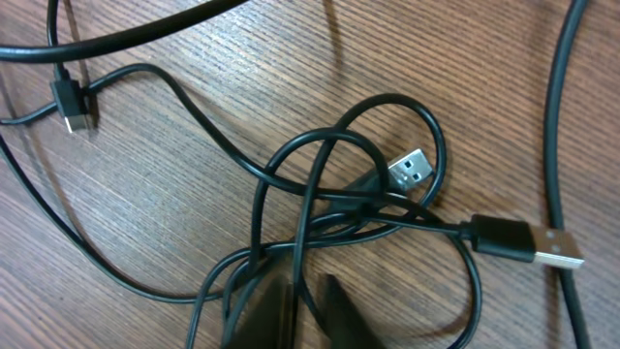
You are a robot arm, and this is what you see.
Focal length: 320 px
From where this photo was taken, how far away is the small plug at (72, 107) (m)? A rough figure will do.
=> 0.14 metres
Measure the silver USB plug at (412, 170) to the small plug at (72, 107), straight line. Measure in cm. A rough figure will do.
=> 15 centimetres
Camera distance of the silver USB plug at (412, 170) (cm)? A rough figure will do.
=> 11 centimetres
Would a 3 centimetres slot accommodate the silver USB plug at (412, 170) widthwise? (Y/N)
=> Y
